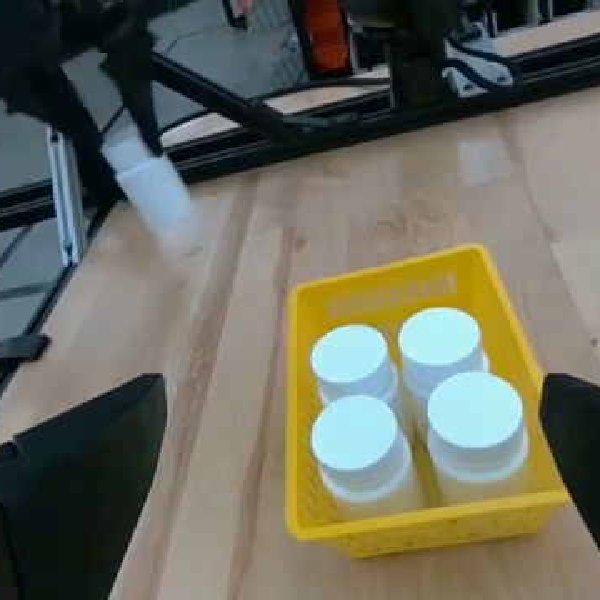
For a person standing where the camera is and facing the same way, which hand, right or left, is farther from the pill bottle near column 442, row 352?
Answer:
left
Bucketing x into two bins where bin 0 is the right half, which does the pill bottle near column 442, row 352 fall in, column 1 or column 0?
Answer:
column 0
